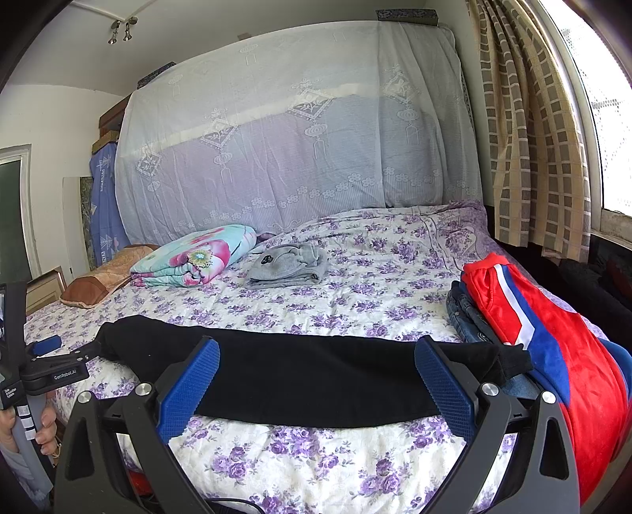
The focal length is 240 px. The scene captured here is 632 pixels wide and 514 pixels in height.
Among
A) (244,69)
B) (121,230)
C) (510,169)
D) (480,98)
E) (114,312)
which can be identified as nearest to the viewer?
(510,169)

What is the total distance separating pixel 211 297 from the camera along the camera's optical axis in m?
0.66

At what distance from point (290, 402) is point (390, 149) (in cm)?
92.0

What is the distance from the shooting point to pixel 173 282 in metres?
0.76

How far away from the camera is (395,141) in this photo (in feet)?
2.75

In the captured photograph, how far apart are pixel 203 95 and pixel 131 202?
0.73 meters

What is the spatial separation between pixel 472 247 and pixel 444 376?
0.78m

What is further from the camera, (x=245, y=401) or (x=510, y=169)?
(x=510, y=169)

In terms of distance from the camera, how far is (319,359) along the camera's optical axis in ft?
1.20

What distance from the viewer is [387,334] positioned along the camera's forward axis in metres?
0.42

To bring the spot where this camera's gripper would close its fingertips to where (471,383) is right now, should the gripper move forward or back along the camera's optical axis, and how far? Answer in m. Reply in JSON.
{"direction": "back", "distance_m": 0.060}

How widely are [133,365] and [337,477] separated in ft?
1.16

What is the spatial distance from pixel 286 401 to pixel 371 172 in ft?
2.81

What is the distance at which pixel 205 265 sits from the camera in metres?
0.74

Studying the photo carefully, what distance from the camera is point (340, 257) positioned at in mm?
851

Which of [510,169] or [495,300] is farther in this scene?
[510,169]

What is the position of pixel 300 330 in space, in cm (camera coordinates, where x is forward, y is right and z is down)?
(46.3, -3.3, 11.8)

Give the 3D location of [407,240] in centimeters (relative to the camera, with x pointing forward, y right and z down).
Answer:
(79.6, 31.1, -10.2)

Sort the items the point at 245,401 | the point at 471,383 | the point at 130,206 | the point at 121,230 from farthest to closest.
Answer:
1. the point at 121,230
2. the point at 130,206
3. the point at 245,401
4. the point at 471,383

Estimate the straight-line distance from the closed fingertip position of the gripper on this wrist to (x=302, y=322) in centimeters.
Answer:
37.3

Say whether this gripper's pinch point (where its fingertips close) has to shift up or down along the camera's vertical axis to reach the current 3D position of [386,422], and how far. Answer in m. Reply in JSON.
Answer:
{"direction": "down", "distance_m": 0.141}

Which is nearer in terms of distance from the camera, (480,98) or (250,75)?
(480,98)

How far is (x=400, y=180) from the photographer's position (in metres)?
0.88

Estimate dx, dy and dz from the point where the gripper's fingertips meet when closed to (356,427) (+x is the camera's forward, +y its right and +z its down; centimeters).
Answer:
(10.8, 4.3, 14.6)

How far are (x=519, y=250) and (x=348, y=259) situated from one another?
1.963 feet

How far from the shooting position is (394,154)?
2.801 ft

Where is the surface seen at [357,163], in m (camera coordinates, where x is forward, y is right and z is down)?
(0.892, 0.157, -0.420)
